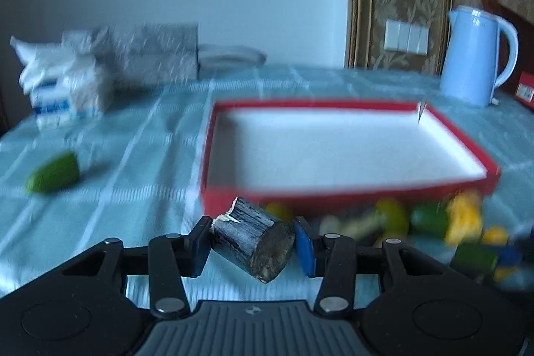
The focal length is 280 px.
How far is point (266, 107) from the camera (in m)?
0.36
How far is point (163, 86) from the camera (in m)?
0.52
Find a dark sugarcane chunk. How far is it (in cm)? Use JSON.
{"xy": [256, 241], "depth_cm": 12.2}
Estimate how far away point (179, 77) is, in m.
0.52
